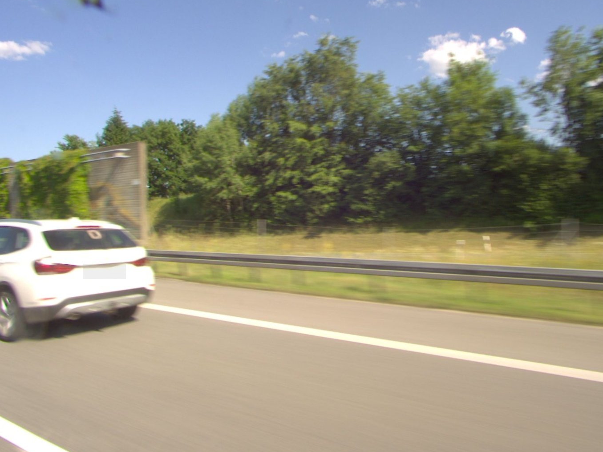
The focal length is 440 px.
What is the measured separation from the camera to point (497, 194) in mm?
30459

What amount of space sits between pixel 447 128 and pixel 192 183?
27.2 m

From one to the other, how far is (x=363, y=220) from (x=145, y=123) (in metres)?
45.6

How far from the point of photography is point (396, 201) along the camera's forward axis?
3535 cm

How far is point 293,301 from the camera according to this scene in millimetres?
8527

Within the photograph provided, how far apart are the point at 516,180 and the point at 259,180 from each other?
24344 millimetres

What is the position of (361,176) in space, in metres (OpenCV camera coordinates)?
(4.98, -3.94, 35.99)

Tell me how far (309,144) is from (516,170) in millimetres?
17552

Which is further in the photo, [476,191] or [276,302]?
[476,191]

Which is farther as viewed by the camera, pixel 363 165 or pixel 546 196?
pixel 363 165

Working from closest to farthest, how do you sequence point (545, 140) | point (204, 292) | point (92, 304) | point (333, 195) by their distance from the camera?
point (92, 304), point (204, 292), point (545, 140), point (333, 195)

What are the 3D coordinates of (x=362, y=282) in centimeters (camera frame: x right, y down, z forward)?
(143, 128, 1024)

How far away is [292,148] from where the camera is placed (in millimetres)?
42541

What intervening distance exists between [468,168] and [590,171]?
26.1ft

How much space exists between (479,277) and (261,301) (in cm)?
406

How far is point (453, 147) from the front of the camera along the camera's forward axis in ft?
104

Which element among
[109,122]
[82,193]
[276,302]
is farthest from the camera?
[109,122]

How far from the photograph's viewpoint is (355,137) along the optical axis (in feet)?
127

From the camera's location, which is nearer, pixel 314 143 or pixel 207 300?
pixel 207 300

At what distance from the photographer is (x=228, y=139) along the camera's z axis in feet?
142

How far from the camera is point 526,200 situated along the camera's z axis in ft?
95.0

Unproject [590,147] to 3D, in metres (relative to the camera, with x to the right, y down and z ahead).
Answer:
(19.76, -5.16, 28.68)

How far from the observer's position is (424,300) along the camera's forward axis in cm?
798
